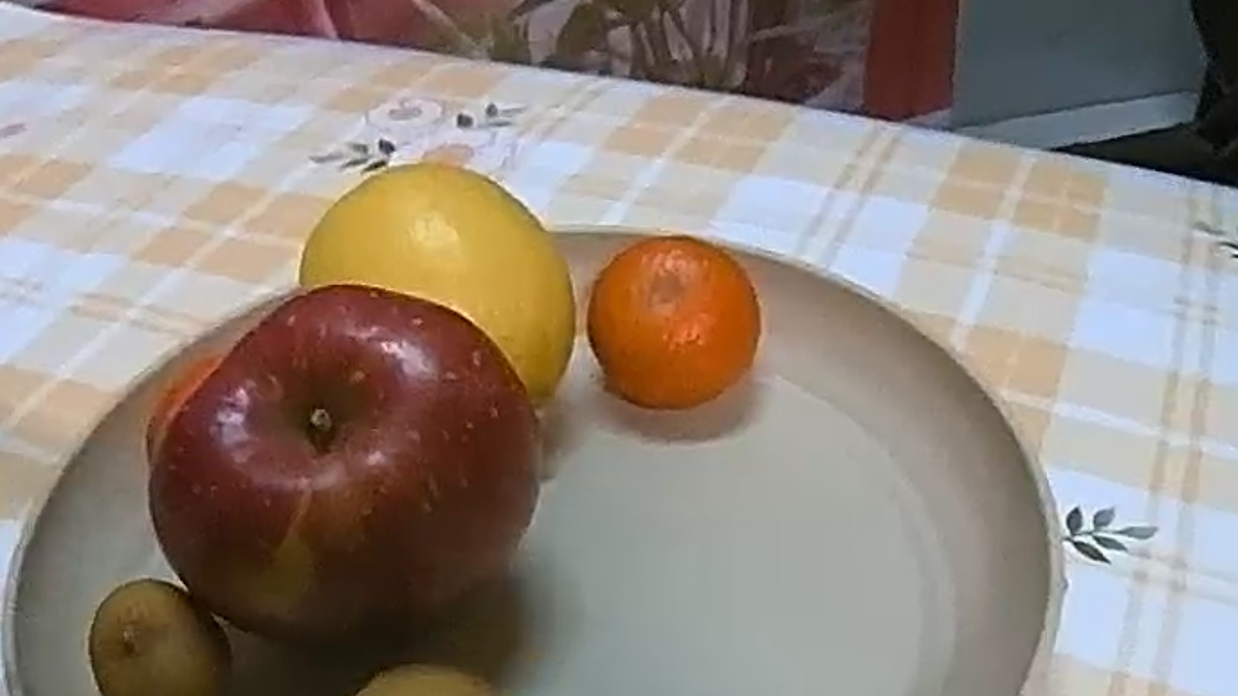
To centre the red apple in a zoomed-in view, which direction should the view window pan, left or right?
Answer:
left
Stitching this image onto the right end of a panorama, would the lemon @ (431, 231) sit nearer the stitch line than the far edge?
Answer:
yes
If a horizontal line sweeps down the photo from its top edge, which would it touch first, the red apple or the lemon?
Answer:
the lemon
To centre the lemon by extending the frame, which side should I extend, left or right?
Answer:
left
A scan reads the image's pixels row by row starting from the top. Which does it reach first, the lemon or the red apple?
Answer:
the lemon
